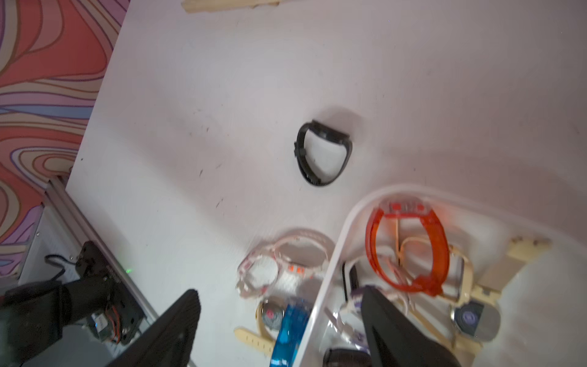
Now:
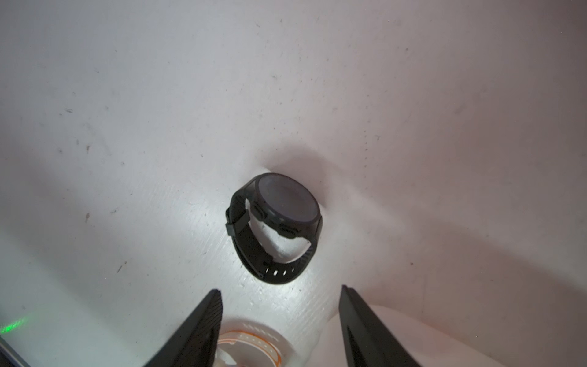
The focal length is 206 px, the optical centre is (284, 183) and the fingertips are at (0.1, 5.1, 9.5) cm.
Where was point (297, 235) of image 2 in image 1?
[339, 141]
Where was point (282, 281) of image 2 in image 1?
[328, 186]
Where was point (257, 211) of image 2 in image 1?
[315, 128]
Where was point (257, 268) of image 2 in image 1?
[310, 176]
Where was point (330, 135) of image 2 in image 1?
[354, 98]
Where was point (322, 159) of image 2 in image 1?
[350, 112]
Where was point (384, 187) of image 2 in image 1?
[390, 124]
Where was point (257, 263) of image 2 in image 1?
[310, 173]
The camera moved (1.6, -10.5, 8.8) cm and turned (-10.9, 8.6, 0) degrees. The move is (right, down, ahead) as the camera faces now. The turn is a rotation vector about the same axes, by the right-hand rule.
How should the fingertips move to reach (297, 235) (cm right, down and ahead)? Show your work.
In image 1: (339, 141)
Lens distortion: small
With the camera's turn undone = (339, 141) rotated by (10.9, -8.6, 0) degrees = (309, 100)
Shift in y = 100 - 235 = -135 px
Pixels from centre = 100 - 183 = -83 px
Depth = (focal length * move down - pixels from centre * move ahead) / shift = (206 * (-10.5) - (-83) * 8.8) / (-135) = (-2163 - (-730.4)) / (-135) = -1432.6 / (-135) = 10.6 cm
Right of the camera: about 0.7 cm
Down from the camera: about 2.5 cm
From the fingertips = (right, down, depth) - fingertips = (0.7, 2.5, 10.6) - (0.1, 5.1, 9.5) = (0.6, -2.6, 1.1) cm
Would the fingertips close on that exact spot? no
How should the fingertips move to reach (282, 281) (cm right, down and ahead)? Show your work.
In image 1: (328, 186)
Lens distortion: small
With the camera's turn undone = (328, 186) rotated by (10.9, -8.6, 0) degrees = (297, 147)
Shift in y = 147 - 281 = -134 px
Pixels from centre = 147 - 183 = -36 px
Depth = (focal length * move down - pixels from centre * move ahead) / shift = (206 * (-10.5) - (-36) * 8.8) / (-134) = (-2163 - (-316.8)) / (-134) = -1846.2 / (-134) = 13.8 cm
Right of the camera: about -0.1 cm
Down from the camera: about 6.1 cm
From the fingertips = (right, down, depth) - fingertips = (-0.1, 6.1, 13.8) - (0.1, 5.1, 9.5) = (-0.2, 1.0, 4.3) cm
Would the fingertips close on that exact spot? no
